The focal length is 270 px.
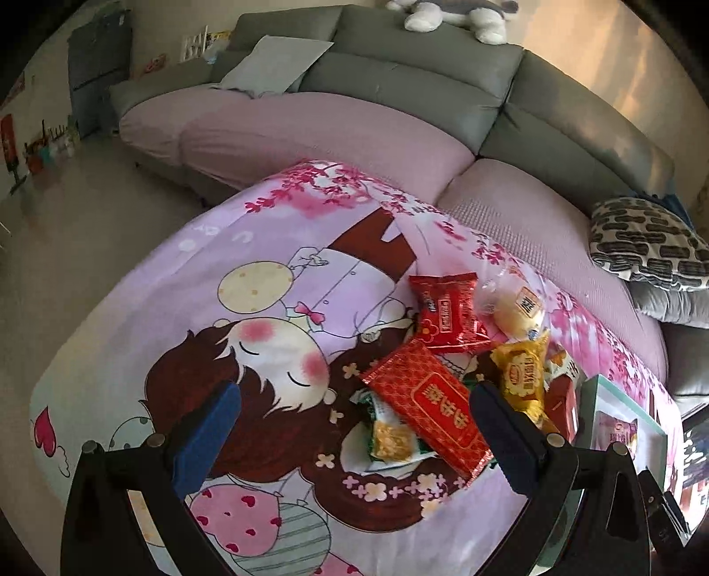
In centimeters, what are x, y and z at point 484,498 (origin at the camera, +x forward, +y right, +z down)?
(16.5, 10.9, 16.1)

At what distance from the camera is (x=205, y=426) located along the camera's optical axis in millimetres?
73

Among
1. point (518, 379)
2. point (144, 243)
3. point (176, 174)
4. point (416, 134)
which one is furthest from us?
point (144, 243)

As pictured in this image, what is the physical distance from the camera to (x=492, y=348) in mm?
251

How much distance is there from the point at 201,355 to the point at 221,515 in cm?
12.5

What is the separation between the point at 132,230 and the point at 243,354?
43.92 inches

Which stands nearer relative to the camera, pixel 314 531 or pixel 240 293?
pixel 314 531

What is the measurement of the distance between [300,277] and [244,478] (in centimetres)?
17.6

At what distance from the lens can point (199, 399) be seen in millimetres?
171

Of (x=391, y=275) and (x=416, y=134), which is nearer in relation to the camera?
(x=391, y=275)

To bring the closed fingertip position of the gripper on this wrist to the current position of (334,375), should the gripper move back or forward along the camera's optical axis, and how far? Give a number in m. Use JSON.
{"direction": "forward", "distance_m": 0.081}

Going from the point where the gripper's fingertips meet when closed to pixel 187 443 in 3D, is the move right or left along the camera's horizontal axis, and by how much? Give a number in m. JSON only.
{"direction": "left", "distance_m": 0.049}

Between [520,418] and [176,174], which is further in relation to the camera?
[176,174]

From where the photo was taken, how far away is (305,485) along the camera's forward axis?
0.520 feet

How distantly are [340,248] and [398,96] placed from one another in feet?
2.705

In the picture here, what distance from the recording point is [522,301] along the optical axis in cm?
24.0

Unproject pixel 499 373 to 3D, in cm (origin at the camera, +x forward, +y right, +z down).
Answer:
(23.4, 14.4, 6.7)

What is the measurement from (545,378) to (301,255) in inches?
11.24

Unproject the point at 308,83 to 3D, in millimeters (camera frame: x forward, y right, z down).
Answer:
(825, -184, -900)

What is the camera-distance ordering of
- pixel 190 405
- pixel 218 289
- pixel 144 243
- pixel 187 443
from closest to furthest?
pixel 187 443, pixel 190 405, pixel 218 289, pixel 144 243

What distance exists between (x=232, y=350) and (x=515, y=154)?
0.952m

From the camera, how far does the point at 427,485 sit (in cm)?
17.0

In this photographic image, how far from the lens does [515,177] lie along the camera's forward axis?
0.608m

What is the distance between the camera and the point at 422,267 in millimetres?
288

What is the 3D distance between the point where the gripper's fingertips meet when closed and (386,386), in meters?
0.062

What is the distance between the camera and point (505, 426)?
0.247 ft

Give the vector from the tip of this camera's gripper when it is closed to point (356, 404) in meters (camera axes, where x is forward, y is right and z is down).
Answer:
(0.072, 0.002, 0.043)
